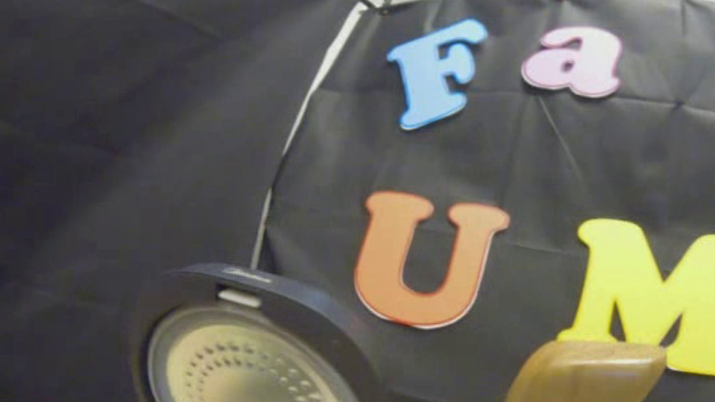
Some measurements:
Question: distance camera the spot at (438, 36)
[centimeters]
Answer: Around 99.1 cm.

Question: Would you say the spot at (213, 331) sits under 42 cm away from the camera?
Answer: Yes.

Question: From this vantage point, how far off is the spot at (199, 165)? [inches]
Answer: Around 39.1 in.

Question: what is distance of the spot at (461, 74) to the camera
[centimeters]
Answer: Around 92.9 cm.

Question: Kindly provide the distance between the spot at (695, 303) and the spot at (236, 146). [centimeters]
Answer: Around 104.6 cm.

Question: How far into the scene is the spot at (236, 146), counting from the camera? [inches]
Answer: Around 38.9 in.

